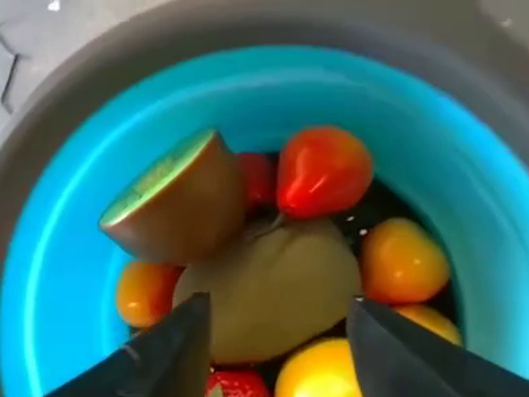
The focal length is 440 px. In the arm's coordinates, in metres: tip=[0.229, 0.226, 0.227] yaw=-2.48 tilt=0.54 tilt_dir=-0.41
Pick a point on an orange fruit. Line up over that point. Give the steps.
Orange fruit: pixel (148, 277)
Where the gripper would land: (299, 316)
Gap right in the picture ~ -0.062 m
Gap up in the picture ~ 0.014 m
Picture right, in the arm's axes = (cos(yaw), sin(yaw)) = (cos(-2.48), sin(-2.48)) = (-0.789, -0.614)
Picture up, in the arm's axes = (-sin(yaw), cos(yaw)) = (0.614, -0.789)
Move = gap right * picture right + gap up * picture up = -0.062 * (-0.789, -0.614) + 0.014 * (0.614, -0.789) = (0.058, 0.027) m
New position = tip + move = (0.229, 0.226) + (0.058, 0.027) = (0.287, 0.253) m
Length of the move = sqrt(0.058**2 + 0.027**2) = 0.064 m
Lined up to begin with (within 0.02 m)? 0.064 >= 0.02, so no
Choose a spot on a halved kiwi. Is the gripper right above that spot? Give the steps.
Halved kiwi: pixel (172, 220)
Where the gripper would land: (299, 316)
Gap right in the picture ~ -0.034 m
Gap up in the picture ~ 0.029 m
Picture right, in the arm's axes = (cos(yaw), sin(yaw)) = (cos(-2.48), sin(-2.48)) = (-0.789, -0.614)
Picture up, in the arm's axes = (-sin(yaw), cos(yaw)) = (0.614, -0.789)
Move = gap right * picture right + gap up * picture up = -0.034 * (-0.789, -0.614) + 0.029 * (0.614, -0.789) = (0.045, -0.002) m
New position = tip + move = (0.229, 0.226) + (0.045, -0.002) = (0.274, 0.224) m
Length of the move = sqrt(0.045**2 + (-0.002)**2) = 0.045 m
Lined up (within 0.02 m)? 0.045 >= 0.02, so no
